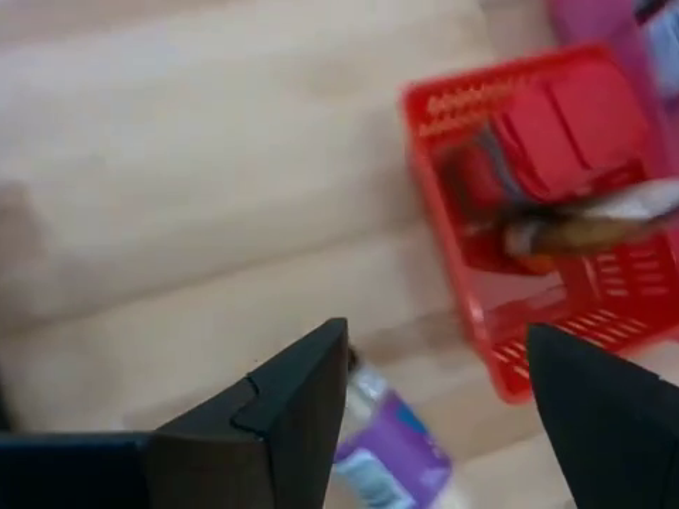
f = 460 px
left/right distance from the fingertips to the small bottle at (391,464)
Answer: left 1.3 centimeters
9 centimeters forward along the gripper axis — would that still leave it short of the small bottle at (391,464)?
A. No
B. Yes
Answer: A
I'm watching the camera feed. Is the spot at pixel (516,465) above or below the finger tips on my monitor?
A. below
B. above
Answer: A
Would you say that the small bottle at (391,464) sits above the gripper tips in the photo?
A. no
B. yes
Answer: A
